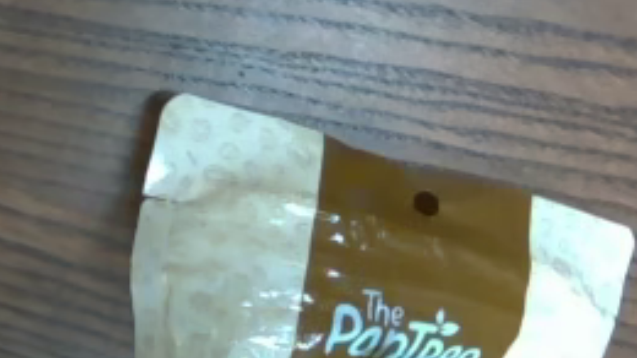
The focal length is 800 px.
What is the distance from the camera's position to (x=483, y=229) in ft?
0.748

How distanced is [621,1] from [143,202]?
15.2cm

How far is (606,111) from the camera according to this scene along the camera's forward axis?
25.2 cm

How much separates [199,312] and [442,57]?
102 millimetres

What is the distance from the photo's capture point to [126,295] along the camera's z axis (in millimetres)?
221

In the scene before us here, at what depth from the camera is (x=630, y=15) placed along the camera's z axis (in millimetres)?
250

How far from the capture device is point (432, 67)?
23.6cm

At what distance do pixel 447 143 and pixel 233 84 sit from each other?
65mm

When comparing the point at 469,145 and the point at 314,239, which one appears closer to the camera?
the point at 314,239

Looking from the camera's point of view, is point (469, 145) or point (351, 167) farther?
point (469, 145)

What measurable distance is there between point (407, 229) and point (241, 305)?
0.051 metres

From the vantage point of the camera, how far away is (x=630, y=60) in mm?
252

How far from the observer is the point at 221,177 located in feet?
0.652

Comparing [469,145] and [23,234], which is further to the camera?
[469,145]

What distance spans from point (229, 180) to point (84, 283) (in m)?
0.055

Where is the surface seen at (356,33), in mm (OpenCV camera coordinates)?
(10, -40, 229)

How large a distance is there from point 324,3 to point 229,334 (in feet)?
0.311

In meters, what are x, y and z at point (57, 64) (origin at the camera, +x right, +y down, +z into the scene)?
(-0.070, -0.030, 0.208)

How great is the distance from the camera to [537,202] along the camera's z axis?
0.243m

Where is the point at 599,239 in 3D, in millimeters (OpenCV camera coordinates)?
(84, 19, 254)

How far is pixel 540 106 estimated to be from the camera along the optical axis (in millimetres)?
246
